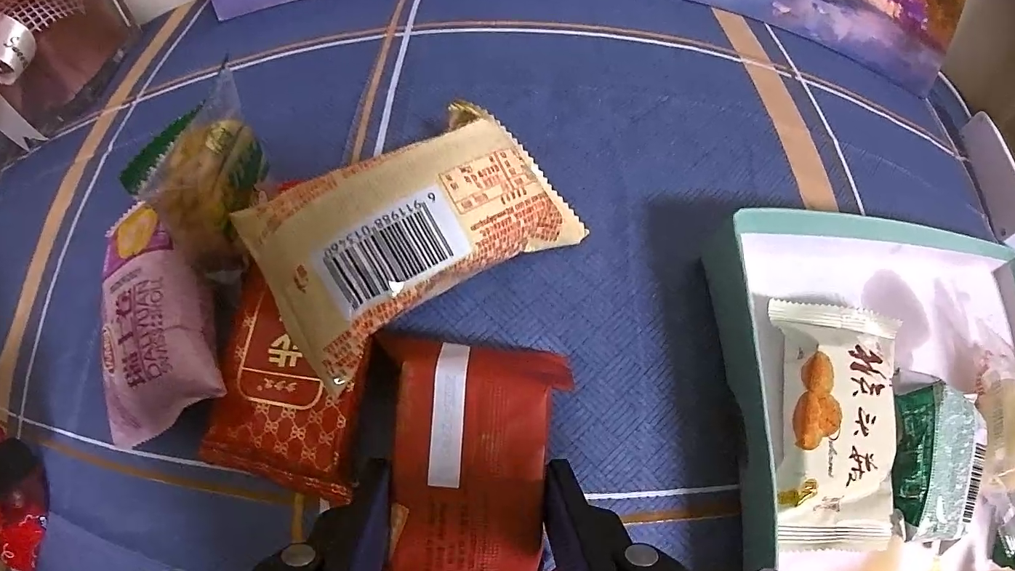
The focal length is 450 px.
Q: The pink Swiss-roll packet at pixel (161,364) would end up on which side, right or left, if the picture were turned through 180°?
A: right
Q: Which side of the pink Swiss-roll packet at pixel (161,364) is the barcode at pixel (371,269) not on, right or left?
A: left
